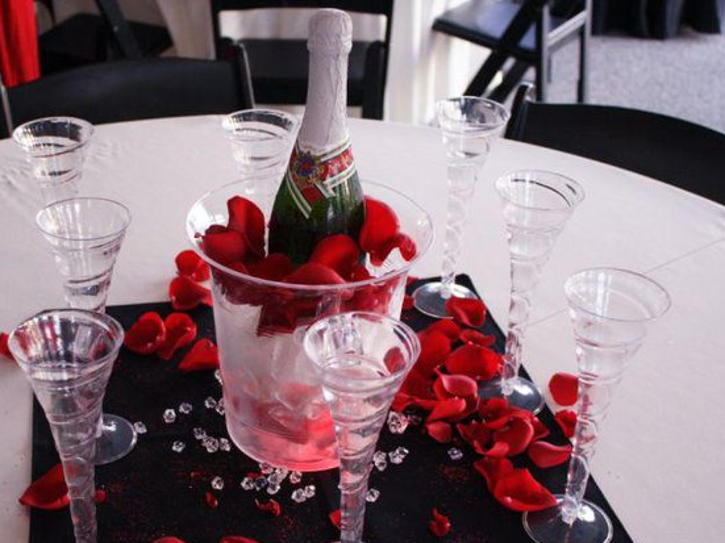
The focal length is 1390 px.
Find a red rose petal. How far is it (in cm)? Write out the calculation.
Position in the image: (521, 492)
Edges: (495, 484), (554, 502)
Size in pixels = √((554 − 495)² + (502 − 484)²) = 62 px
Actual size ≈ 4.9 cm
Depth = focal length × actual size / size in pixels = 1390 × 4.9 / 62 = 109.9 cm
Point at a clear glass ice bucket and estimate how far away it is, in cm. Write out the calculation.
Position in the image: (276, 335)
Edges: (250, 456), (363, 180)
Size in pixels = √((363 − 250)² + (456 − 180)²) = 298 px
Actual size ≈ 23.0 cm
Depth = focal length × actual size / size in pixels = 1390 × 23.0 / 298 = 107.3 cm
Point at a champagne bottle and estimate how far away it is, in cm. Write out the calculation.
Position in the image: (321, 151)
Edges: (303, 262), (334, 9)
Size in pixels = √((334 − 303)² + (262 − 9)²) = 255 px
Actual size ≈ 20.8 cm
Depth = focal length × actual size / size in pixels = 1390 × 20.8 / 255 = 113.4 cm
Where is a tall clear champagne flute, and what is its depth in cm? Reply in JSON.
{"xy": [74, 420], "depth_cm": 94.7}
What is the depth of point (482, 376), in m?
1.25
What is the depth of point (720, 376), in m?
1.24
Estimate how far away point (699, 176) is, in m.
1.64
